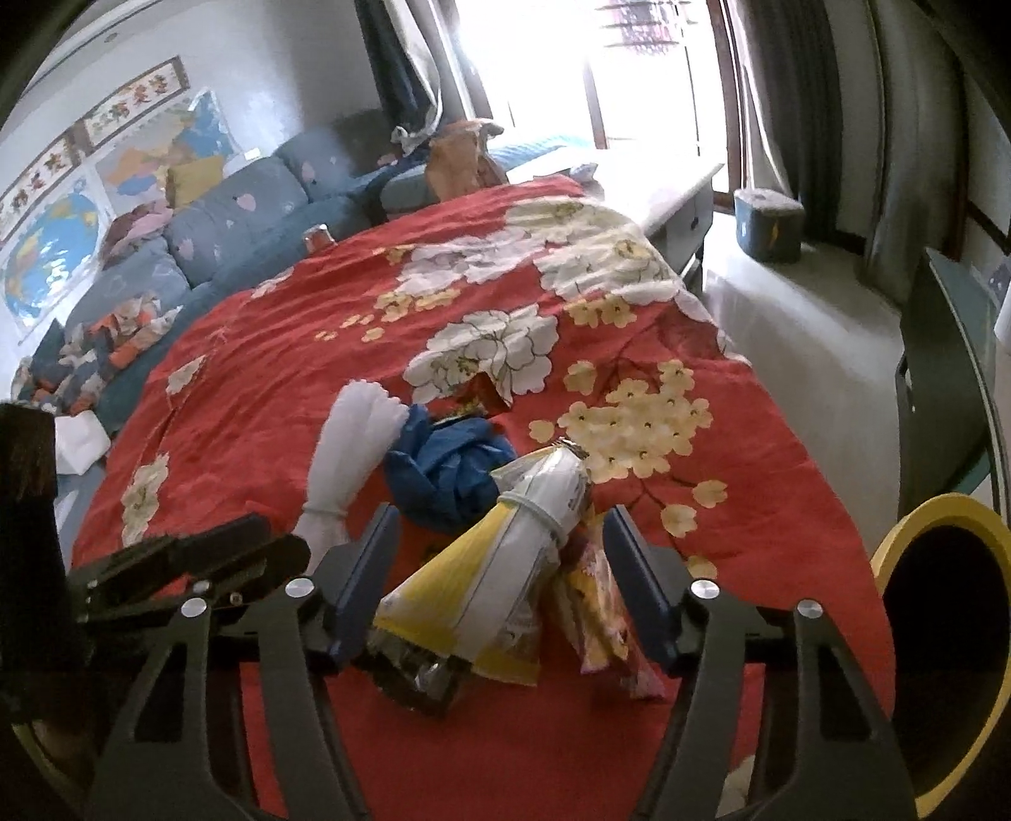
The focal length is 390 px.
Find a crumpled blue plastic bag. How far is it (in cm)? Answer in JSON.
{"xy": [449, 474], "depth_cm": 17.8}
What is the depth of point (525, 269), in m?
0.32
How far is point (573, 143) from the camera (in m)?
1.61
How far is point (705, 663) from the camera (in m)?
0.05
